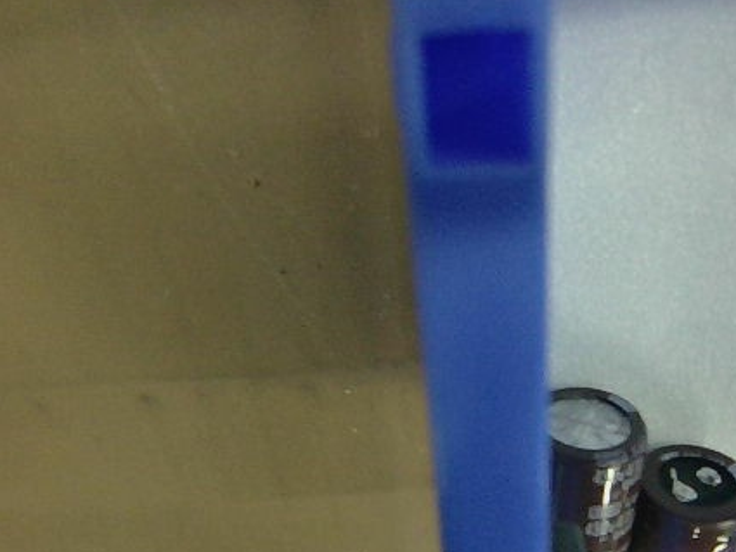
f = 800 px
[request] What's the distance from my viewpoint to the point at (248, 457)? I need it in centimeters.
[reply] 27.0 centimeters.
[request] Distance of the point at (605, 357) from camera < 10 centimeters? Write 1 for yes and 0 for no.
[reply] 0
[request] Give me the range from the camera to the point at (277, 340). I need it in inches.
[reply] 9.6 inches.
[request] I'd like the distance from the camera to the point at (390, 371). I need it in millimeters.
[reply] 248 millimeters.
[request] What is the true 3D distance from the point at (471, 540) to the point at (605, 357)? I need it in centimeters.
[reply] 15.4 centimeters.
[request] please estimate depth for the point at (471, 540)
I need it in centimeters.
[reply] 9.8 centimeters.
